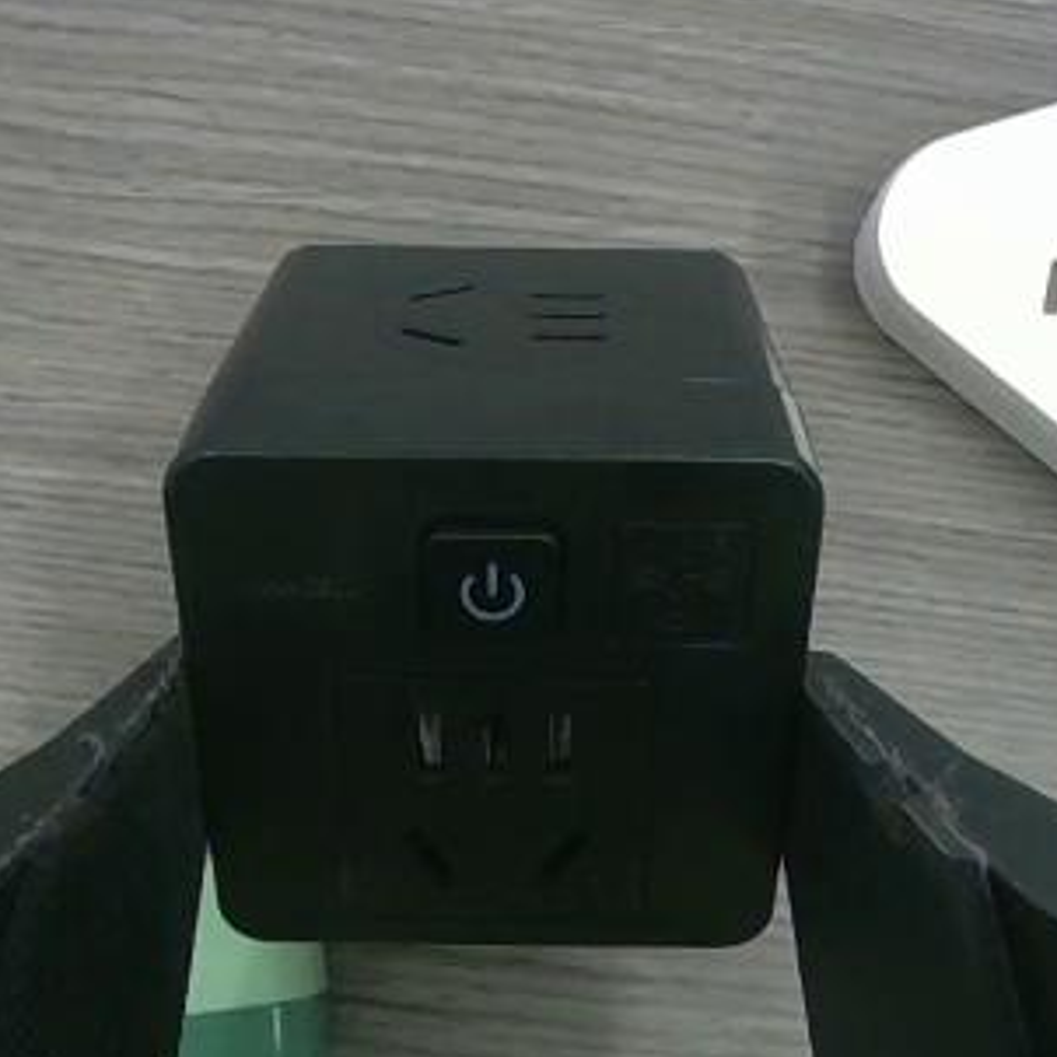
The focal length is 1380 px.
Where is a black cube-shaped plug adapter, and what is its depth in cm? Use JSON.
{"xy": [491, 498], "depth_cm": 11.8}
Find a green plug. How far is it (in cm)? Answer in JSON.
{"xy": [257, 1044], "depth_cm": 16.1}
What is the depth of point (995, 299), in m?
0.19
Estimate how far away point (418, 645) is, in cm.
12.3
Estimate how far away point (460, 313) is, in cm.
14.8
